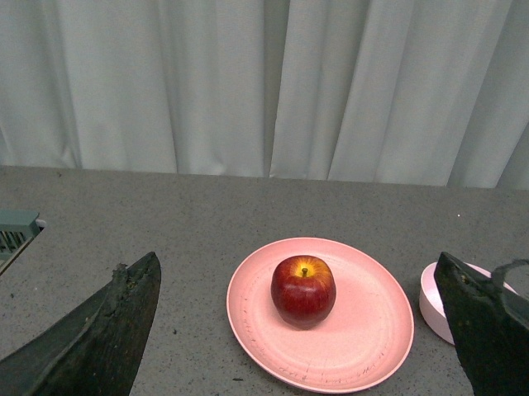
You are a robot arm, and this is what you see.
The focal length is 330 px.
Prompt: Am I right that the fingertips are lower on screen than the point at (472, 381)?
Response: No.

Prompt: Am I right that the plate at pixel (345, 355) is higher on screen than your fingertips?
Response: No.

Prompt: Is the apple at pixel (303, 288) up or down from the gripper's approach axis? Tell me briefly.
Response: Move down.

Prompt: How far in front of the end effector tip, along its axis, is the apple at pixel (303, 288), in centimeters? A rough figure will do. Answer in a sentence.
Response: To be level with the apple at pixel (303, 288), the gripper must still advance 19 cm.

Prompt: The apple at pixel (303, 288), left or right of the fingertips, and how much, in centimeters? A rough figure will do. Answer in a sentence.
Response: The side offset from the fingertips to the apple at pixel (303, 288) works out to 3 cm right.

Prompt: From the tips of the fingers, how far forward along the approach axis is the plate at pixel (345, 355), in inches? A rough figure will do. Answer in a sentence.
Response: The forward offset of the plate at pixel (345, 355) from the gripper's fingertips along the tool axis is 6 in.

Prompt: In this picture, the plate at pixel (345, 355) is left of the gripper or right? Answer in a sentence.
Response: In this image, the plate at pixel (345, 355) sits on the gripper's right.

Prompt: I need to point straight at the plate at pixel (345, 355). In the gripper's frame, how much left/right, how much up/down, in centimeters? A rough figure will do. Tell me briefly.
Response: It's 8 cm right and 27 cm down.

